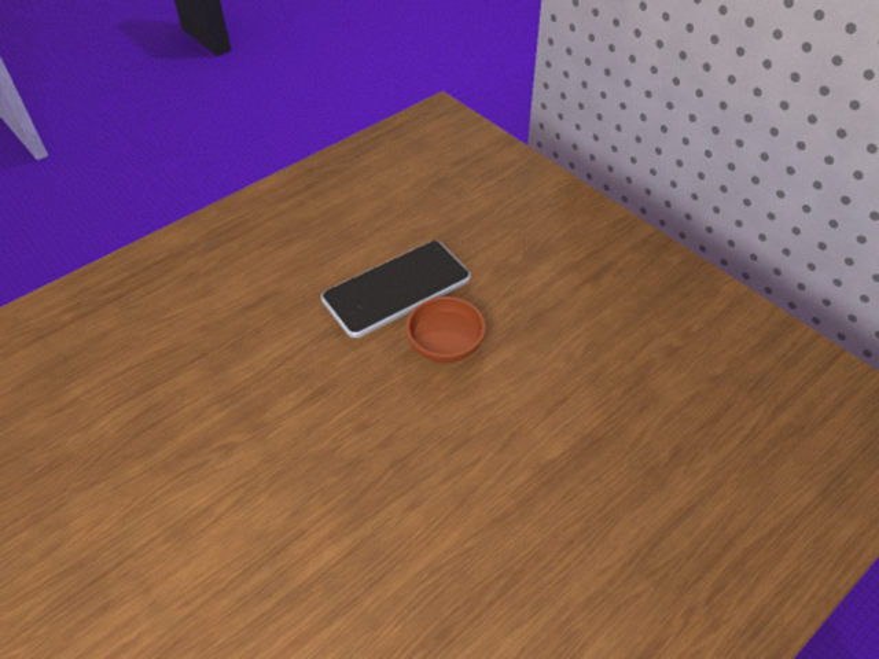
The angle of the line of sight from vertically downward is 40 deg.
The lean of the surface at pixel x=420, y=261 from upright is 90 deg.
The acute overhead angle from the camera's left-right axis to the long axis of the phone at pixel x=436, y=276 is 34 deg.
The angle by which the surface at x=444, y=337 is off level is 0 deg.
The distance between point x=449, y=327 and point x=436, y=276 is 0.07 m.
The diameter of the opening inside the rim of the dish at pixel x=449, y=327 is 0.08 m.
